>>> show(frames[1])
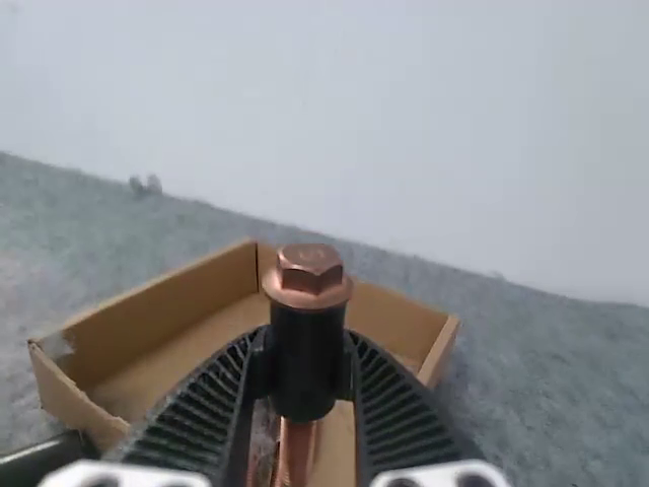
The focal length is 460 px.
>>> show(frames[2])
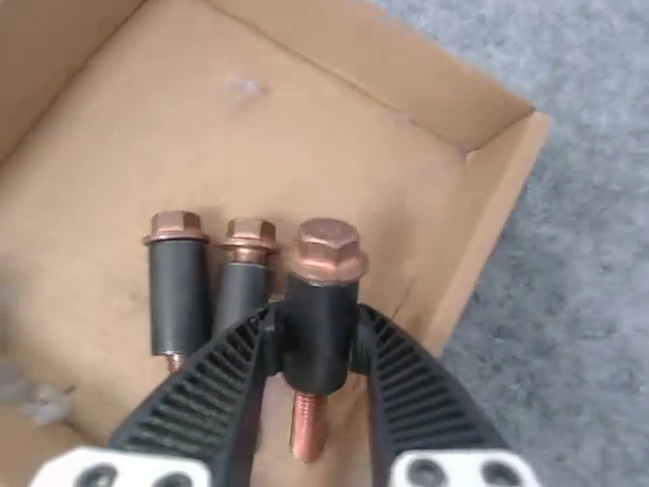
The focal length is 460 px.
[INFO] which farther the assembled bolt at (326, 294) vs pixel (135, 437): the assembled bolt at (326, 294)
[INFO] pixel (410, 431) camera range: 0.082 m
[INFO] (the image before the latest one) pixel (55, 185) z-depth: 0.499 m
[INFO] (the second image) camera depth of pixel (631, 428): 0.191 m
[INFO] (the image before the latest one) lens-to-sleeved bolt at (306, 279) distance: 0.103 m
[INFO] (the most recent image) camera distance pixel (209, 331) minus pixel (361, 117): -0.032 m
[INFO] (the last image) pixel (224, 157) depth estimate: 0.188 m
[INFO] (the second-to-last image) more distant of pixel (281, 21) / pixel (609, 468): pixel (281, 21)
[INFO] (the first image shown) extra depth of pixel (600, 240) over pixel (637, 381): 0.073 m
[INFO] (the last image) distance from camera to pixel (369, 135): 0.193 m
